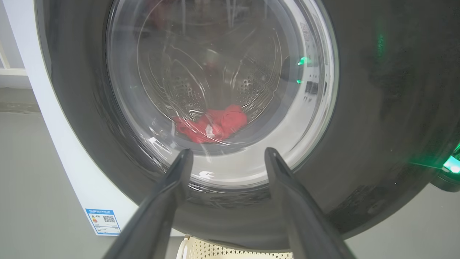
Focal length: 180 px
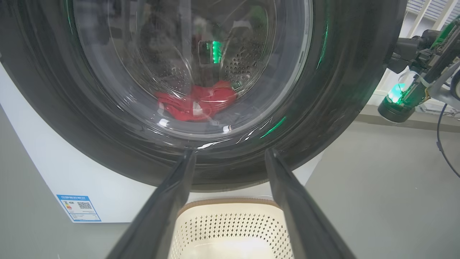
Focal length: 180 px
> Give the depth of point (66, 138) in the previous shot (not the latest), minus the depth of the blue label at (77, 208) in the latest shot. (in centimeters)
-7.4
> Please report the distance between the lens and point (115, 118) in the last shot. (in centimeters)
27.8
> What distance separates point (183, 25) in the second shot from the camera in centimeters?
29.0
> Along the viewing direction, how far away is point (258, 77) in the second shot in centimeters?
33.3
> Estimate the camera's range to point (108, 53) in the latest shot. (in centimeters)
26.3
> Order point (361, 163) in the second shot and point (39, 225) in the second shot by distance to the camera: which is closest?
point (39, 225) in the second shot
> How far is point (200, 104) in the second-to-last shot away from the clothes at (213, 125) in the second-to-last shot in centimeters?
5.4
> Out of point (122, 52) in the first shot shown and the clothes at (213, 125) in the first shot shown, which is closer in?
point (122, 52) in the first shot shown
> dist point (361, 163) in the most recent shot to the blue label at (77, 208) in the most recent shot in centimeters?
118.0
